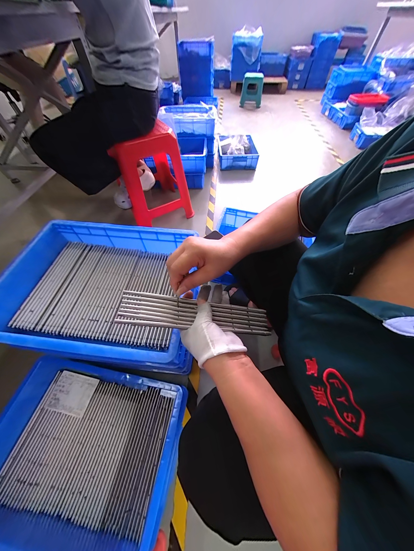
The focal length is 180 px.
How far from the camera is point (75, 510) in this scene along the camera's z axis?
0.39 m

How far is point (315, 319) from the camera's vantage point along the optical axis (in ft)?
0.65

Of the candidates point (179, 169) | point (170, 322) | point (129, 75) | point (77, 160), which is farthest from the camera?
point (179, 169)

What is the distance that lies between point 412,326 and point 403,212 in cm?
9.0

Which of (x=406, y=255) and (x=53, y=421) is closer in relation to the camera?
(x=406, y=255)

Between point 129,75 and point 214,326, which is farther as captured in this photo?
point 129,75

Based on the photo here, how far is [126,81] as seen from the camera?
0.58 metres

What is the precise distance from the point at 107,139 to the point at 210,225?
0.62 meters

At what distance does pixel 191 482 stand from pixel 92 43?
1.30 meters

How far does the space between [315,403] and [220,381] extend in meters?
0.10

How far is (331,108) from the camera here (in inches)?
74.03

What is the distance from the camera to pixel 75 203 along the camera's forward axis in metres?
1.19

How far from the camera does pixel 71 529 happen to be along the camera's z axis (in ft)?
1.20

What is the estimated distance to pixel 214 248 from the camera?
262mm

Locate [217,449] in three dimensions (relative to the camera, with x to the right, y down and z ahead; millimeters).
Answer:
(34, 546, 550)

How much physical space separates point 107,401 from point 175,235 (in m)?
0.50

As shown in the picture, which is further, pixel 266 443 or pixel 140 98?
pixel 140 98

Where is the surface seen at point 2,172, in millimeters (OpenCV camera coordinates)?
(-1348, -680, 1158)

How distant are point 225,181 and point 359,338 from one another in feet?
4.79

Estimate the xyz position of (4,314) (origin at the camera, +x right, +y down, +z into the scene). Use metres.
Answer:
(-0.421, 0.082, 0.366)

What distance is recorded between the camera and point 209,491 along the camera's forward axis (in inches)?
18.07

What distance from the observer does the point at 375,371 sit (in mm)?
132

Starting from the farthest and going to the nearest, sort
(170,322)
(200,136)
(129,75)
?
(200,136), (129,75), (170,322)
